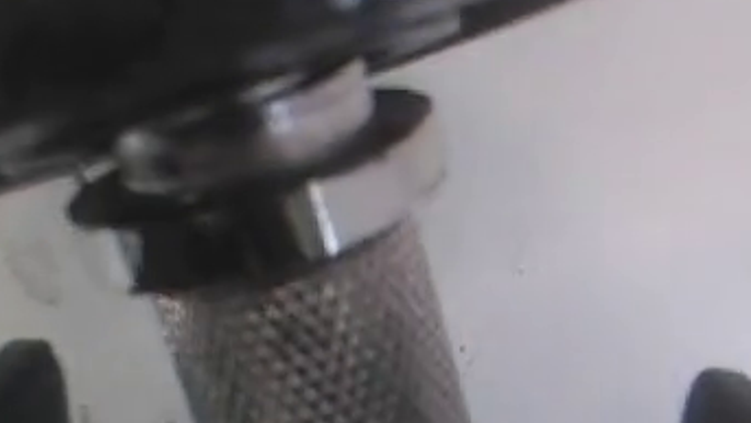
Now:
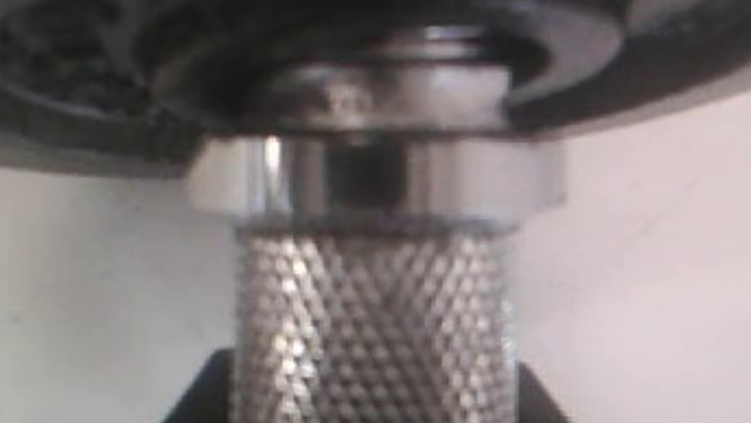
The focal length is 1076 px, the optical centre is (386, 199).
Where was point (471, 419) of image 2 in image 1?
moved
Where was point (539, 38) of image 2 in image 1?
moved
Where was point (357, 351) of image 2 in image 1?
moved
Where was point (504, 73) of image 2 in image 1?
moved
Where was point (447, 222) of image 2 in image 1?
moved
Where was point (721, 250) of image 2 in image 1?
out of view
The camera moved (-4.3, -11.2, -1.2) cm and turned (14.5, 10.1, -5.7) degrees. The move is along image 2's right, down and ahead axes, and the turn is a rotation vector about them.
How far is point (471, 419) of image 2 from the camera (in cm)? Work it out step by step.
Same point in image 1: it moved, so can't triangulate
Depth by eye ≈ 8.2 cm
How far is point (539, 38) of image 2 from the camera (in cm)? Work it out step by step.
Same point in image 1: it moved, so can't triangulate
Depth by eye ≈ 7.8 cm
